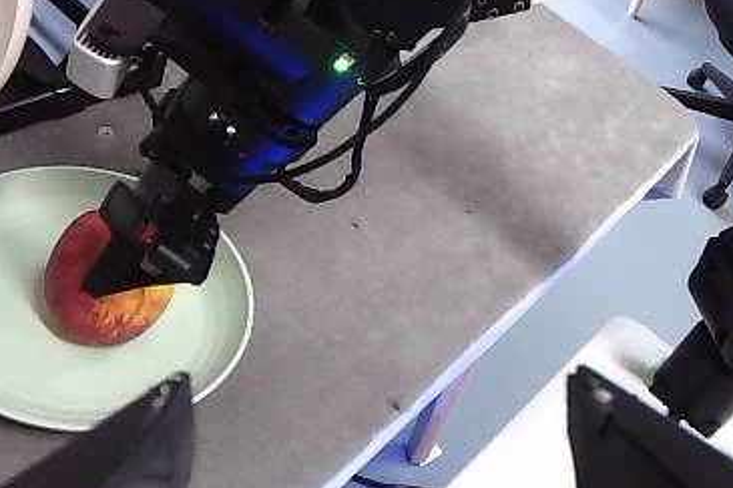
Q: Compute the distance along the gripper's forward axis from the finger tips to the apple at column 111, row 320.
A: That'd be 35.0 centimetres.
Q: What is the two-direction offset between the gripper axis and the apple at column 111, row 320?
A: It's 15.4 centimetres to the left and 16.6 centimetres down in the gripper's frame.
